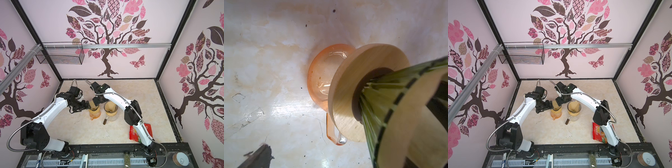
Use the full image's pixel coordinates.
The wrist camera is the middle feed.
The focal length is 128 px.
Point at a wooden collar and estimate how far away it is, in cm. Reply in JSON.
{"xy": [347, 82], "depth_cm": 11.3}
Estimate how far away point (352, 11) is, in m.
0.200
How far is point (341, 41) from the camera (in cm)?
20.7
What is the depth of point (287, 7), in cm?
16.8
